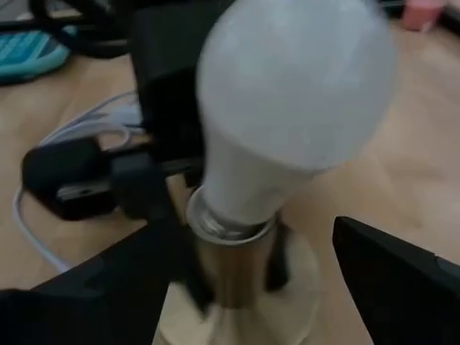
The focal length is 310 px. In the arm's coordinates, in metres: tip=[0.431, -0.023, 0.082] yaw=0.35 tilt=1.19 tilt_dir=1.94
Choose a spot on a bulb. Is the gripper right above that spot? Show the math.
Bulb: pixel (294, 77)
Where the gripper would land: (252, 324)
Gap right in the image ≈ 0.008 m
Gap up in the image ≈ -0.005 m, ignoring height (the point only appears above the landing spot because of the viewpoint)
Image right, in the arm's axes = (cos(yaw), sin(yaw)) = (cos(0.35), sin(0.35)) = (0.939, 0.343)
Image up, in the arm's axes = (-sin(yaw), cos(yaw)) = (-0.343, 0.939)
Move = gap right × image right + gap up × image up = 0.008 × (0.939, 0.343) + (-0.005) × (-0.343, 0.939) = (0.009, -0.002) m
Goal = tip + move = (0.431, -0.023) + (0.009, -0.002) = (0.440, -0.025) m
Distance to move = √(0.009² + (-0.002)²) = 0.009 m
Lined up (within 0.02 m)? 0.009 < 0.02, so yes
